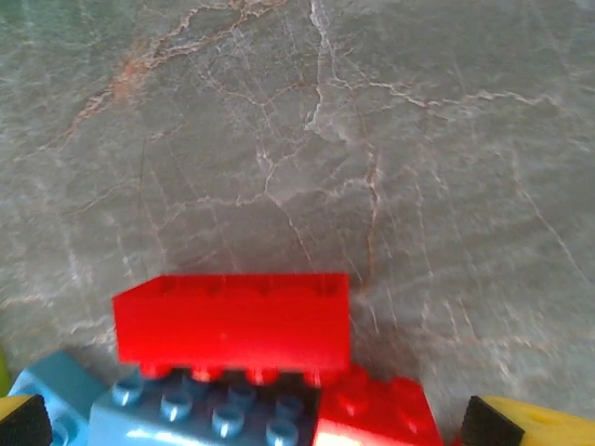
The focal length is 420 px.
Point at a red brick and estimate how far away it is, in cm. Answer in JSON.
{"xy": [233, 318], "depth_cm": 10.8}
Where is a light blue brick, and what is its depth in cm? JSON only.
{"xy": [207, 434], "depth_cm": 11.8}
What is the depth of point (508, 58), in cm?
11.3
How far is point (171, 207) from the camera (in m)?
0.141
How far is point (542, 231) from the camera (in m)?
0.117
